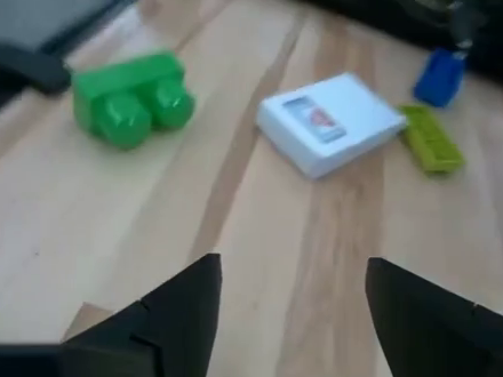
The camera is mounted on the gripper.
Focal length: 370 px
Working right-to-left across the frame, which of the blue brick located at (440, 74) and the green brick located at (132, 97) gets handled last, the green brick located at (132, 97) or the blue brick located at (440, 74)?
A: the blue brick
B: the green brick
B
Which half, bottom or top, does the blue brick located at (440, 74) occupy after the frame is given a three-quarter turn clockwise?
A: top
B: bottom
A
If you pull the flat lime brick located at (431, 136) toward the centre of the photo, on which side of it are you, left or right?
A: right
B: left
B
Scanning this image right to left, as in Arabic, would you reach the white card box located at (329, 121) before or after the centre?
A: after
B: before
B
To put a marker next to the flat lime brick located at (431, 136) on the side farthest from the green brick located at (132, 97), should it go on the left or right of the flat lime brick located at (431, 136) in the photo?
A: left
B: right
B
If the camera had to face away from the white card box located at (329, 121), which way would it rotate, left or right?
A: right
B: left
B
